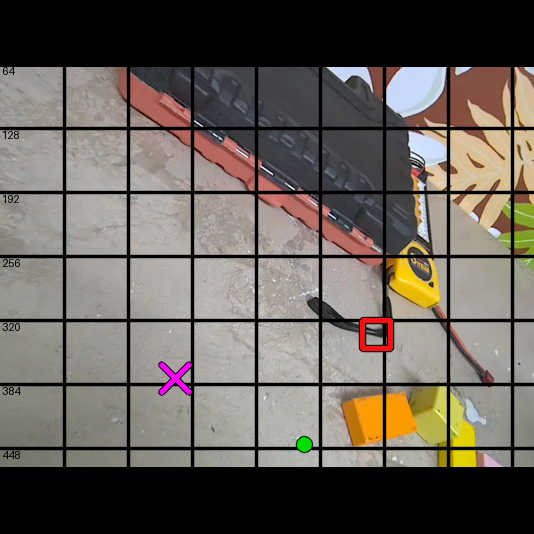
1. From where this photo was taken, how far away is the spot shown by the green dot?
25.0cm
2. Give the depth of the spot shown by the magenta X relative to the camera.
22.6cm
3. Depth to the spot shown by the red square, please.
33.5cm
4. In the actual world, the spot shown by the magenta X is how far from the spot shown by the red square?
18.2cm
